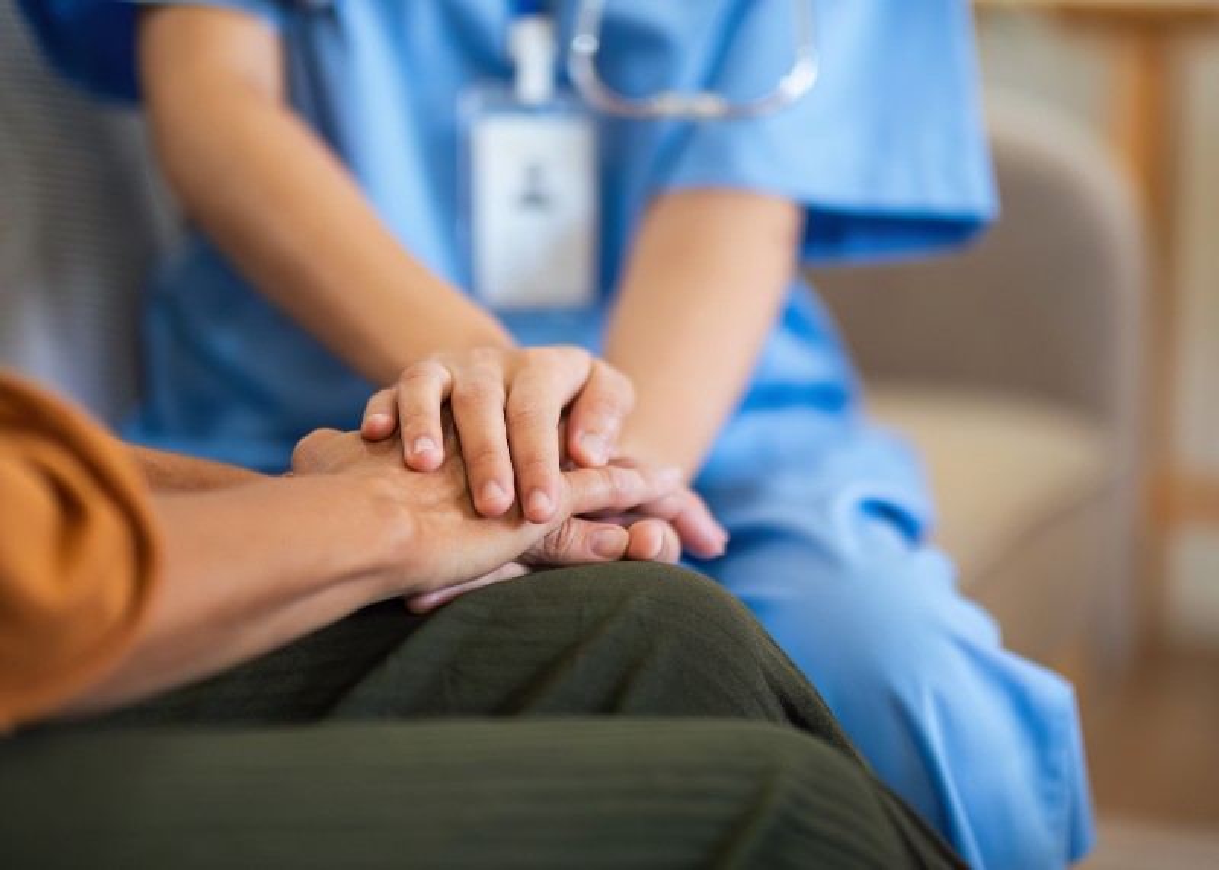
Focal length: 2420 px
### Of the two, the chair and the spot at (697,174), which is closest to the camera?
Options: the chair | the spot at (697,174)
the spot at (697,174)

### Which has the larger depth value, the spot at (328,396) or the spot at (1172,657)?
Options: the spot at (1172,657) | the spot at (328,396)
the spot at (1172,657)

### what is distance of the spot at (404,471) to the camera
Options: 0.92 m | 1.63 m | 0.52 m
0.92 m

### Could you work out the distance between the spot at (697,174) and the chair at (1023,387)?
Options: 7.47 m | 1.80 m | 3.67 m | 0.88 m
0.88 m

